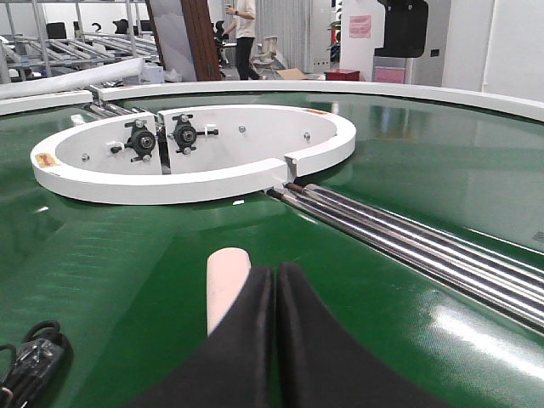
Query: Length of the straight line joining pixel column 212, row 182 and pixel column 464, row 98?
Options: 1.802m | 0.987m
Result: 0.987m
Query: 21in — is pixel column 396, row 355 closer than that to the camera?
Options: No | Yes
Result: Yes
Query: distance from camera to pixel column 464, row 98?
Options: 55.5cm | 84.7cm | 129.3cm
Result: 129.3cm
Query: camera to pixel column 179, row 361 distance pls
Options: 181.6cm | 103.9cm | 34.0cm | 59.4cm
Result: 34.0cm
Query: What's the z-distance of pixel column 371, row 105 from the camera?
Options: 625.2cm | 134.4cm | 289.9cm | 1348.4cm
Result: 134.4cm
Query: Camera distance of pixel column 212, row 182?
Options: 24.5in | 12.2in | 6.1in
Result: 24.5in
